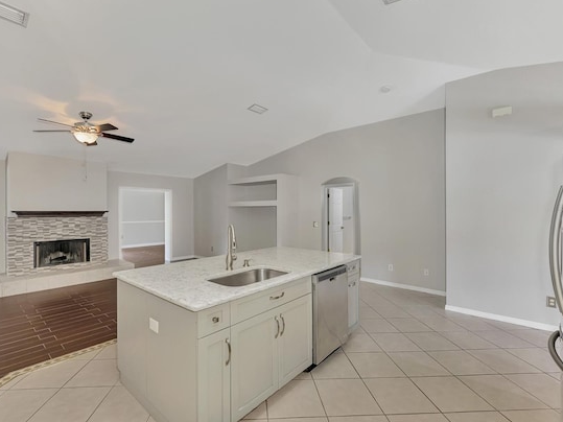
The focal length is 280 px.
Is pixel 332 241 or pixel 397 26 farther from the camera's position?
pixel 332 241

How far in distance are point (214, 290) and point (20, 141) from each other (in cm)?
489

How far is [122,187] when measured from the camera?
21.4 feet

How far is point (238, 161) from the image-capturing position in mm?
7123

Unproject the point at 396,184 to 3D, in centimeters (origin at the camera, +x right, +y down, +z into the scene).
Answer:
(208, -49, 524)

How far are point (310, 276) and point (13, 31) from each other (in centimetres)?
345

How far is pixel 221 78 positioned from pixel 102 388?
3.58 m

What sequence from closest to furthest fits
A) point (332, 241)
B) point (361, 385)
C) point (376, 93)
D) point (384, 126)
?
point (361, 385) → point (376, 93) → point (384, 126) → point (332, 241)

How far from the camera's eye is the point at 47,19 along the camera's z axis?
2.26 meters

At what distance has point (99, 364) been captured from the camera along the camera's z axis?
2.48m

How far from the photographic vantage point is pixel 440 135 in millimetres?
4764

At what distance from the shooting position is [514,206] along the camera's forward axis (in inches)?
145

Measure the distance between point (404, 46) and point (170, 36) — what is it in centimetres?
260

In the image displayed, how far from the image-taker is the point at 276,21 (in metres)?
2.77

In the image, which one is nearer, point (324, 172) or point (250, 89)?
point (250, 89)

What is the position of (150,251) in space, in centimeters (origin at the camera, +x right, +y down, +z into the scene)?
(-443, 135, 904)

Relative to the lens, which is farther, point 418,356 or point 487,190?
point 487,190

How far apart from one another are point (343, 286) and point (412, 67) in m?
2.99

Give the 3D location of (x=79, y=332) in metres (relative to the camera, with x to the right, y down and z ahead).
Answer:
(-2.38, 1.43, 3.09)

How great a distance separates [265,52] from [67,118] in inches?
116

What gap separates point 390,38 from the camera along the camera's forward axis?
3.15 meters

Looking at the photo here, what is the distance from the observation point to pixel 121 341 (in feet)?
7.10

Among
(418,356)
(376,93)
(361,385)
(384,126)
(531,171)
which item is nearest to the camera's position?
(361,385)
